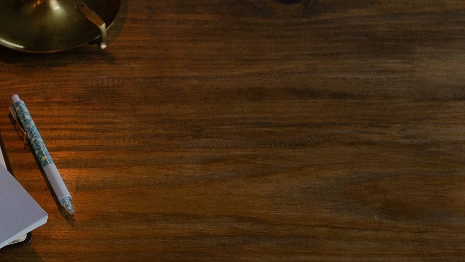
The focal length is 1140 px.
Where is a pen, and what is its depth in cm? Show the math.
Location: (40, 153)
Edges: (13, 96), (71, 214)
Span in the image = sqrt((71 - 13)^2 + (214 - 96)^2) = 131 px
Actual span: about 11.0 cm
Distance from the camera = focal length * actual span / span in the image = 1140 * 11.0 / 131 = 95.7 cm
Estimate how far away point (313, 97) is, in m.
1.015
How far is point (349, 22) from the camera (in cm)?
107.4
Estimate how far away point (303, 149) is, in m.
0.976
